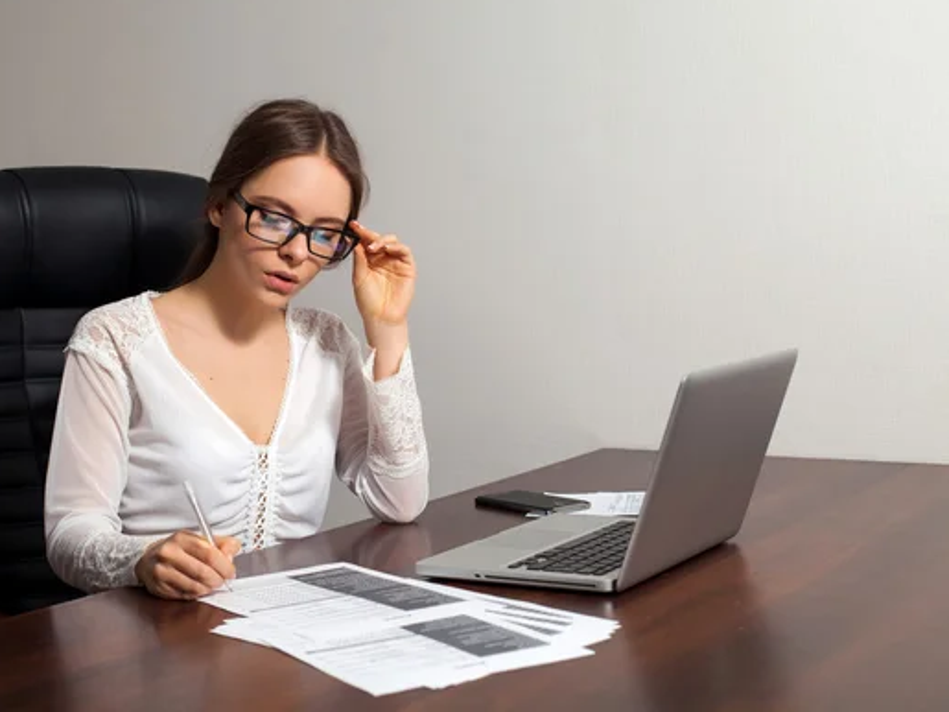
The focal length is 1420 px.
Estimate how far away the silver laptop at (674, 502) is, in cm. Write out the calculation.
Edge pixels: (463, 581), (797, 351)
Real size parallel to the image plane ≈ 42.5 cm
Apparent size = √((797 − 463)² + (581 − 351)²) = 406 px
Distance from the camera = focal length × real size ÷ apparent size = 1420 × 42.5 ÷ 406 = 148.6 cm
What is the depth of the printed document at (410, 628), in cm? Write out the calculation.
Edge pixels: (231, 581), (581, 657)
Real size parallel to the image plane ≈ 32.0 cm
Apparent size = √((581 − 231)² + (657 − 581)²) = 358 px
Distance from the camera = focal length × real size ÷ apparent size = 1420 × 32.0 ÷ 358 = 126.9 cm
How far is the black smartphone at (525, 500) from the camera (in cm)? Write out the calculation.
Edge pixels: (474, 502), (589, 503)
Real size parallel to the image plane ≈ 15.3 cm
Apparent size = √((589 − 474)² + (503 − 502)²) = 115 px
Distance from the camera = focal length × real size ÷ apparent size = 1420 × 15.3 ÷ 115 = 188.9 cm
